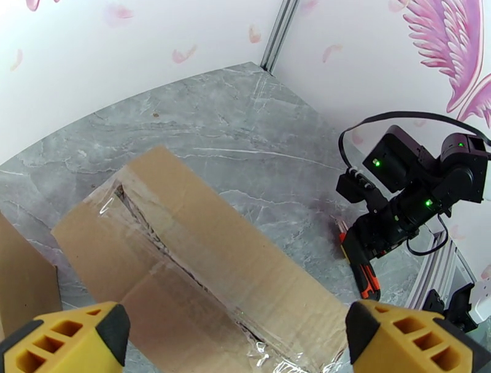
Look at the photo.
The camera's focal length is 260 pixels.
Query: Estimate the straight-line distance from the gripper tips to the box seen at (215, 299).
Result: 3 inches
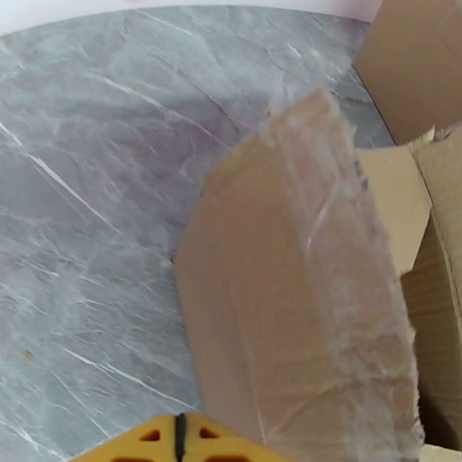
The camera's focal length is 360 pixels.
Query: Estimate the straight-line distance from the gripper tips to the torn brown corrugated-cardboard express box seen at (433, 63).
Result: 14 inches
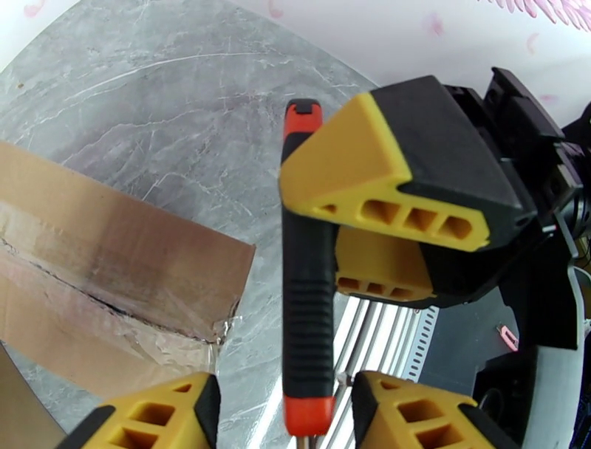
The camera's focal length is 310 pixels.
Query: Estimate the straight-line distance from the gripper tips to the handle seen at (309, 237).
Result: 2 inches
